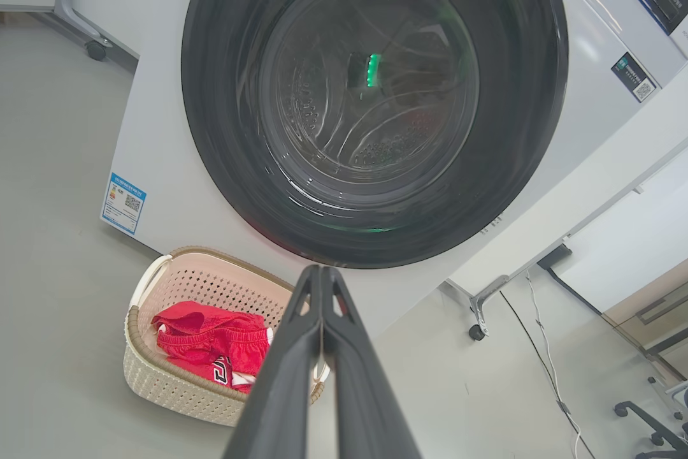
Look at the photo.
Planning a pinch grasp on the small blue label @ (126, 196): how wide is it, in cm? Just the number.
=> 6.5
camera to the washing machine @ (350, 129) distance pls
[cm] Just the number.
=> 46.5
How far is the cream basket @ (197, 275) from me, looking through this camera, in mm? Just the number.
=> 511
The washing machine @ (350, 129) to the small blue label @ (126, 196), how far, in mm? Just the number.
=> 397
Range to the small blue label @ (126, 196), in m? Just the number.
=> 0.527
